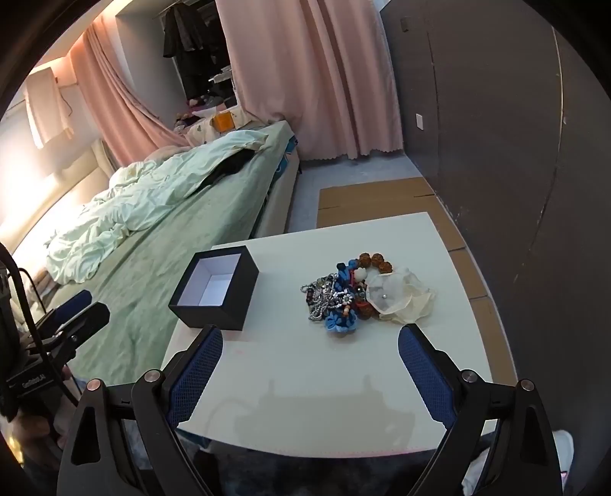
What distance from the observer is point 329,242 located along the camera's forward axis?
39.5cm

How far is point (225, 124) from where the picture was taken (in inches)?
50.81

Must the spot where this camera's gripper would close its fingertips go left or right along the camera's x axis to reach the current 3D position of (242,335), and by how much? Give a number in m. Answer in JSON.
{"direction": "left", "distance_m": 0.092}

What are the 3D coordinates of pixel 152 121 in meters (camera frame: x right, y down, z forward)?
(-1.313, -1.189, 1.388)

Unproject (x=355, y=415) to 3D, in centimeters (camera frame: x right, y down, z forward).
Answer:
(4.7, 15.4, 19.9)

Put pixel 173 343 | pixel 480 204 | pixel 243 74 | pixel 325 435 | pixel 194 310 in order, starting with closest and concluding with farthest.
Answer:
pixel 325 435
pixel 194 310
pixel 173 343
pixel 480 204
pixel 243 74

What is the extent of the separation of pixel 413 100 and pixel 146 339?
1.59 metres

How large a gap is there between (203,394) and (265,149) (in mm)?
1001

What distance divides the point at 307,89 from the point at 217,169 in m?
0.98

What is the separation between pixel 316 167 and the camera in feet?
5.70

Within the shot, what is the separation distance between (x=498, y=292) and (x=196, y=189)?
1.14 meters

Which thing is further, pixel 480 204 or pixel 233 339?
pixel 480 204

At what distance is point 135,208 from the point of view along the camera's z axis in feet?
2.36

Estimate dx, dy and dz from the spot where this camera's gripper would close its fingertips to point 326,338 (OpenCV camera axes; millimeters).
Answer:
(20, 54, 145)

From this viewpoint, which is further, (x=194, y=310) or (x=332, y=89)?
(x=332, y=89)

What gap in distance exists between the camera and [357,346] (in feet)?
0.84

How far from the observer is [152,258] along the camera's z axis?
20.89 inches

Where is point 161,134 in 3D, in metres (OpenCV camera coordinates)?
(-1.243, -1.084, 1.476)

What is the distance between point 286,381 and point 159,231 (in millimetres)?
652

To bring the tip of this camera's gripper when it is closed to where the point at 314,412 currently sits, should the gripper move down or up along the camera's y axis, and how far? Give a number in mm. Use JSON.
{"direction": "down", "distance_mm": 120}

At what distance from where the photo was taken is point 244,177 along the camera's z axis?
0.76m

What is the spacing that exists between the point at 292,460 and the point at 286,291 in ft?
0.76

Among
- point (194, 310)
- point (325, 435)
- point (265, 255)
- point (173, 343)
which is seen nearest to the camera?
point (325, 435)

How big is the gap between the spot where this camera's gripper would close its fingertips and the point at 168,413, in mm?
89

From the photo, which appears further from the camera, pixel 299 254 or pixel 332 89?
pixel 332 89

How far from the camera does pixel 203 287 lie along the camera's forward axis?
38.3cm

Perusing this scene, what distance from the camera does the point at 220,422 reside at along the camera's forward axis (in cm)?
21.6
